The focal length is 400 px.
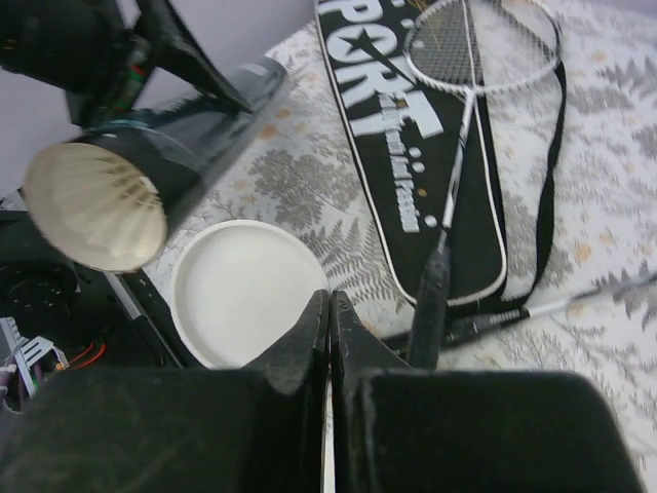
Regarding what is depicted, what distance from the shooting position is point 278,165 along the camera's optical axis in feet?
1.664

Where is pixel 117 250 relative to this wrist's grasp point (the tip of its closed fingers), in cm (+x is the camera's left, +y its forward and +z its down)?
(10.7, 5.3, -2.0)

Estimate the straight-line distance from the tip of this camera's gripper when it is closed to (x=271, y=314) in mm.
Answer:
23

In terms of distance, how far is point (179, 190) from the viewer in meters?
0.198

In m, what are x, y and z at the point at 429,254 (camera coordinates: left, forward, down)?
(-0.091, 0.376, 0.003)

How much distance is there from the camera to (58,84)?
25.6cm

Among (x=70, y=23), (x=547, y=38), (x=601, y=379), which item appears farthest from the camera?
(x=547, y=38)

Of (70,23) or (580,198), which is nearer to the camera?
(70,23)

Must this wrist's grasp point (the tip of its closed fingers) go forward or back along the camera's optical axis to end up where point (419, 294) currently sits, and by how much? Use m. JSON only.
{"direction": "forward", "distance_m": 0.184}

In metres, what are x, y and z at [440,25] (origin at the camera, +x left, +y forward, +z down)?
(-0.159, 0.585, -0.331)

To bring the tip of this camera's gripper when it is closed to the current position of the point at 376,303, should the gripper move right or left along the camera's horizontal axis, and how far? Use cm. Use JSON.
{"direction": "right", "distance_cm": 4.3}

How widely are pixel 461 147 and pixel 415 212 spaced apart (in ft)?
0.293

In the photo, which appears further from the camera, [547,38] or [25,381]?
[547,38]

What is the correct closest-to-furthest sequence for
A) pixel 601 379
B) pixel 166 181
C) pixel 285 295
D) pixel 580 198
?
1. pixel 285 295
2. pixel 166 181
3. pixel 601 379
4. pixel 580 198

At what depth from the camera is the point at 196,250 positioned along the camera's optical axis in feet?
0.511

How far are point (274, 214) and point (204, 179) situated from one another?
238 mm

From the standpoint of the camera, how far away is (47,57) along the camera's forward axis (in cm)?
23.6

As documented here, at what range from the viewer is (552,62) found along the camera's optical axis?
1.584 feet

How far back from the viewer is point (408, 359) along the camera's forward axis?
12.08 inches

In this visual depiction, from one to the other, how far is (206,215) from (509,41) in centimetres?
47.8

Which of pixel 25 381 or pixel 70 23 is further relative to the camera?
pixel 25 381

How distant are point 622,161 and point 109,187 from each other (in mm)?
473

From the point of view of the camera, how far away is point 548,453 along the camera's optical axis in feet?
0.098

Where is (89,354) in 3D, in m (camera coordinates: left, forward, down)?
(0.242, 0.397, 0.104)

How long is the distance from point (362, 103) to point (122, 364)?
41.0 cm

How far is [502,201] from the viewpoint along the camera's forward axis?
1.368 ft

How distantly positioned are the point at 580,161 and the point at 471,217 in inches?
5.87
